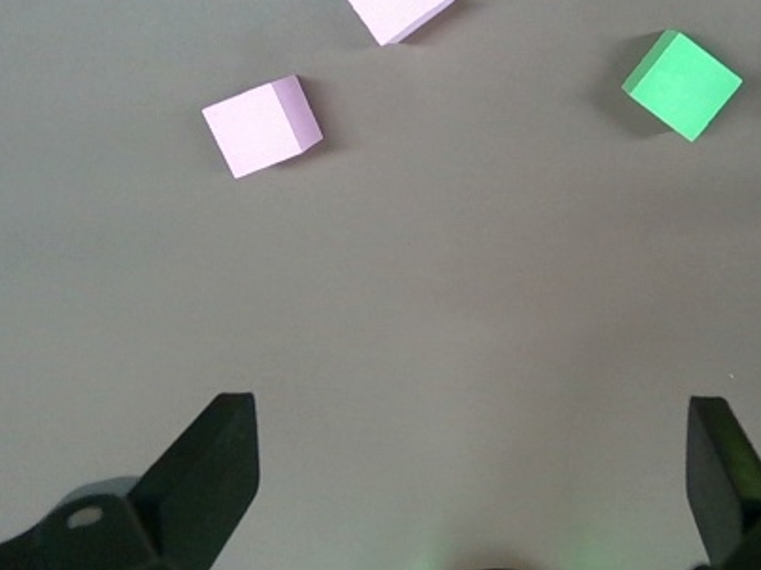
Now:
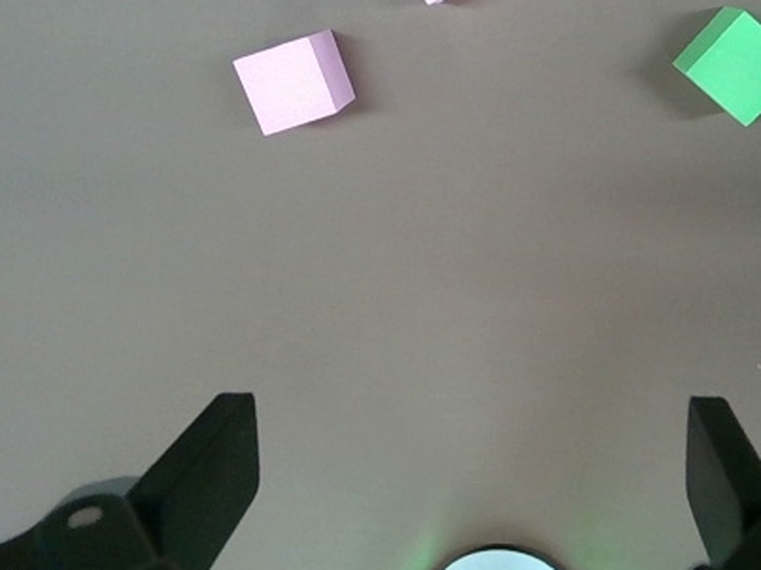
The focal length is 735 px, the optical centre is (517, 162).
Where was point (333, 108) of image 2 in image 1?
[299, 148]
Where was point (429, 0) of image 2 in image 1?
[382, 42]
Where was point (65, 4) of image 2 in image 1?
[45, 67]
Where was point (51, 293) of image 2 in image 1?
[43, 344]
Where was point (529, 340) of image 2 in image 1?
[505, 363]
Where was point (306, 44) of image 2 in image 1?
[270, 89]
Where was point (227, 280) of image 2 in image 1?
[211, 321]
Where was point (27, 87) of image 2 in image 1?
[12, 147]
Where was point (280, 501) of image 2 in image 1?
[274, 538]
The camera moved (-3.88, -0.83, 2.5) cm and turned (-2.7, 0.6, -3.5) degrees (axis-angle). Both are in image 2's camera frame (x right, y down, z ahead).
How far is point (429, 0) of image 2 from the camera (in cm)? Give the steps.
Same point in image 1: (382, 42)
Lens distortion: small
Without the rotation = (382, 42) rotated by (2.7, -0.6, 3.5) degrees = (381, -2)
Disparity in x = 381 - 429 = -48 px
Pixels from centre = 381 - 517 = -136 px
Depth = (focal length * move right - pixels from centre * move ahead) / disparity = (735 * (-3.88) - (-136) * 2.5) / (-48) = (-2851.8 - (-340)) / (-48) = -2511.8 / (-48) = 52.3 cm
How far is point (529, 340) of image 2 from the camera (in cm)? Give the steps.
Same point in image 1: (505, 363)
Lens distortion: small
Without the rotation = (505, 363) rotated by (2.7, -0.6, 3.5) degrees = (486, 325)
Disparity in x = 486 - 529 = -43 px
Pixels from centre = 486 - 517 = -31 px
Depth = (focal length * move right - pixels from centre * move ahead) / disparity = (735 * (-3.88) - (-31) * 2.5) / (-43) = (-2851.8 - (-77.5)) / (-43) = -2774.3 / (-43) = 64.5 cm
